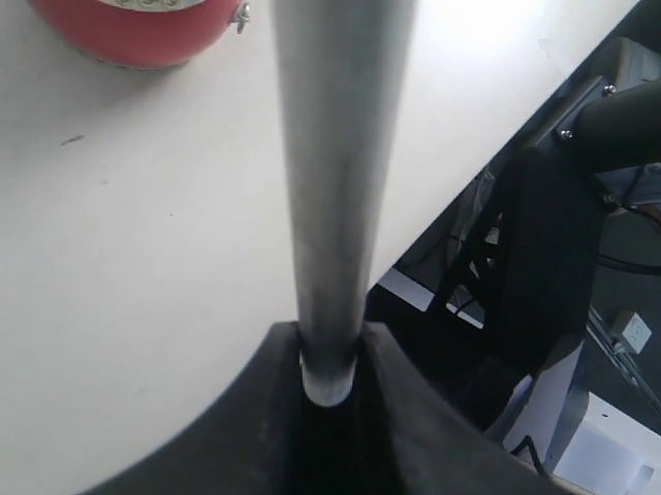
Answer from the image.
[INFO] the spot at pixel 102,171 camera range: 13.1 inches.
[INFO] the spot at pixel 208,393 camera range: 13.5 inches.
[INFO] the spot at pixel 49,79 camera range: 12.9 inches.
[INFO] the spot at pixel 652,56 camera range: 30.1 inches.
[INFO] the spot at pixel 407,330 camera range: 23.2 inches.
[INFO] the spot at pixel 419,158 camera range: 16.5 inches.
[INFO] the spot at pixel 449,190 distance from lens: 16.8 inches.
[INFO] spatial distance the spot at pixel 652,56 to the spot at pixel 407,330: 22.4 inches.
